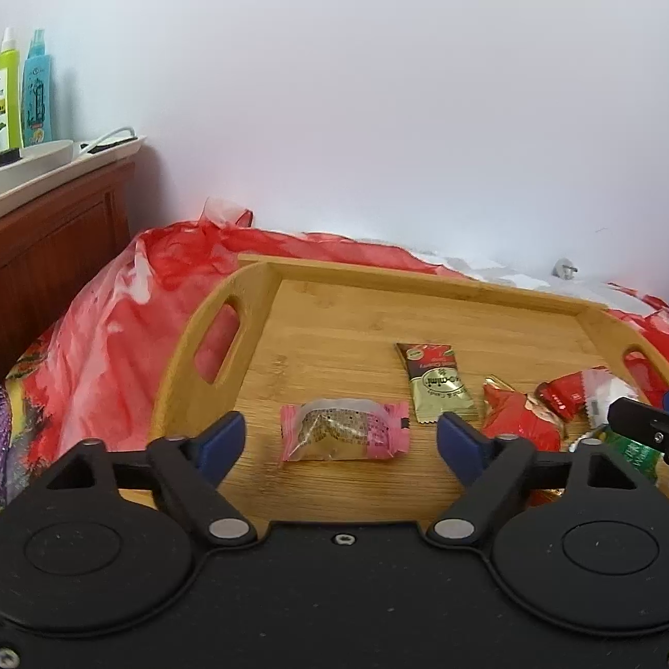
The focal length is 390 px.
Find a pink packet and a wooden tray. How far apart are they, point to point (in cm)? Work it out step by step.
Pink packet: pixel (321, 428), depth ≈ 17.5 cm
Wooden tray: pixel (319, 331), depth ≈ 27.8 cm
Gap in the image plane ≈ 4.4 cm
Depth gap = 27.8 - 17.5 = 10.3 cm
Straight-line distance = √(gap in the image plane² + depth gap²) = √(4.4² + 10.3²) = 11.2 cm
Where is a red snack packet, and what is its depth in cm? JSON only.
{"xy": [513, 414], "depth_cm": 17.5}
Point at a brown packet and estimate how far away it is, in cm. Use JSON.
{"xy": [436, 384], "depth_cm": 22.7}
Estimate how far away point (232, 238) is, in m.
0.425
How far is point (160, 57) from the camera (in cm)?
38.6
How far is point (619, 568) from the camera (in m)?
0.040
